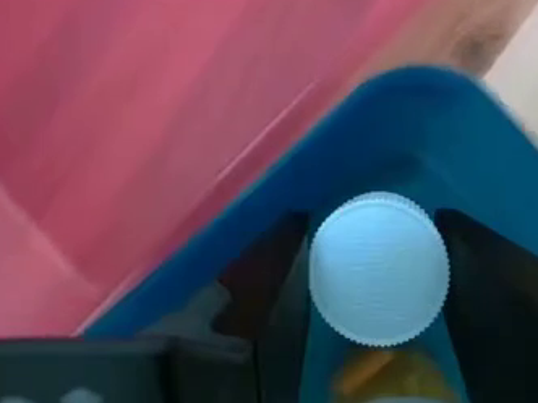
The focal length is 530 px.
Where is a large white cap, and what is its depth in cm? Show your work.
Location: (380, 272)
Edges: (379, 193), (379, 345)
Apparent size = 345 - 193 = 152 px
True size ≈ 2.6 cm
Depth = focal length · true size / apparent size = 530 · 2.6 / 152 = 9.1 cm
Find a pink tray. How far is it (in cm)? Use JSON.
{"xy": [60, 83], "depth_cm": 17.1}
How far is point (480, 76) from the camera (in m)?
0.170
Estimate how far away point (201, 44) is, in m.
0.171
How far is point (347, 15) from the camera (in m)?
0.174
